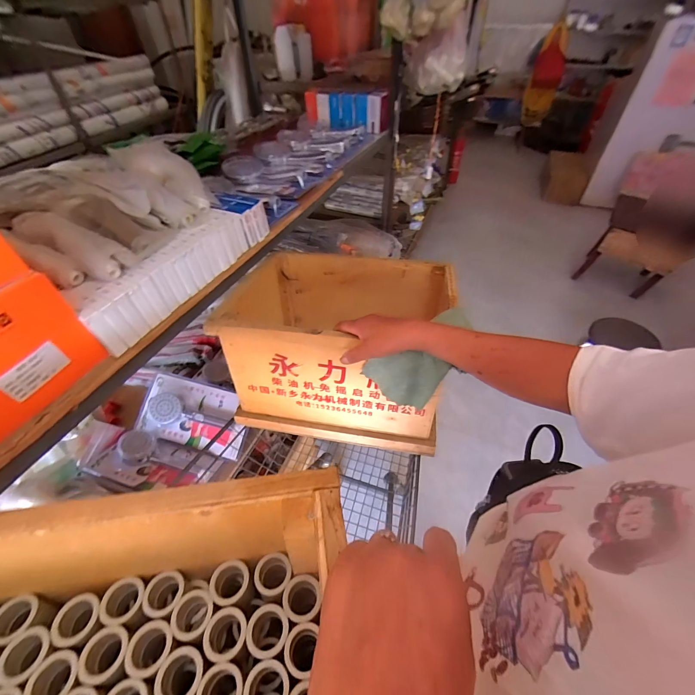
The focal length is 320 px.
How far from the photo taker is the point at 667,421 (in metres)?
0.246

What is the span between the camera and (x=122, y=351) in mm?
465

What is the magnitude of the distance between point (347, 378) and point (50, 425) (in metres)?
0.402

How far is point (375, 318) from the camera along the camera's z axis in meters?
0.464

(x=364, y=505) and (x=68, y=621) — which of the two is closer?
(x=68, y=621)

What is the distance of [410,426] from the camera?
0.598 m

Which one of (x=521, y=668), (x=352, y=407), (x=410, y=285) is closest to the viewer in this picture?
(x=521, y=668)

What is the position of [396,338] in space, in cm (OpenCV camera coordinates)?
(6.6, -1.2, 43.5)

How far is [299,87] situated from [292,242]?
0.732 m

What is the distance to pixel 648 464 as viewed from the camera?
0.237 m

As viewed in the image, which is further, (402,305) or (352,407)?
(402,305)

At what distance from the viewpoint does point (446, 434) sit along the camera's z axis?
1.479 meters

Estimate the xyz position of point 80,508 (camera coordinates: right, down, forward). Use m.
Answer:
(-0.184, 0.111, 0.223)

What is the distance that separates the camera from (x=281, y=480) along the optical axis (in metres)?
0.241

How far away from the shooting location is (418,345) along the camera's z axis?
42.4cm

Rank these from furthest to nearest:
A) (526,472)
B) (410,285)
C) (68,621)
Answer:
(410,285)
(526,472)
(68,621)

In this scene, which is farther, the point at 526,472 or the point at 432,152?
the point at 432,152

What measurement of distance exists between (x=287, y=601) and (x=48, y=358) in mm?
386

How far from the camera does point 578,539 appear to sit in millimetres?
218

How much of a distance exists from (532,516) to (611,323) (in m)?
1.847

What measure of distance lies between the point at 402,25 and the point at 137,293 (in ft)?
3.862

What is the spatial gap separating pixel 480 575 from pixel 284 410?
423 mm

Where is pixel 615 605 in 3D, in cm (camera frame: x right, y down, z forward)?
(14.5, 14.0, 17.6)
